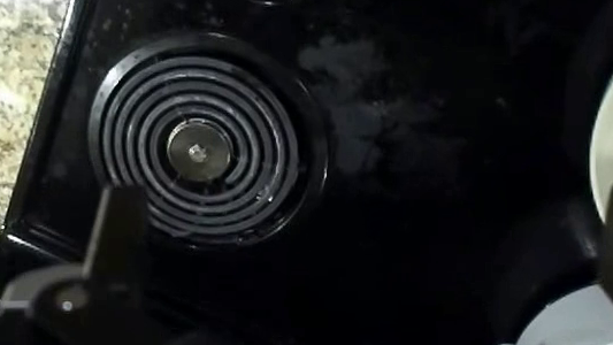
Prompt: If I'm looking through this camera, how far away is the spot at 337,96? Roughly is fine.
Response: around 30 inches

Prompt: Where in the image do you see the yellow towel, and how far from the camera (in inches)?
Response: yellow towel not found

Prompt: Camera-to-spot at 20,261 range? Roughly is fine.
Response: around 32 inches

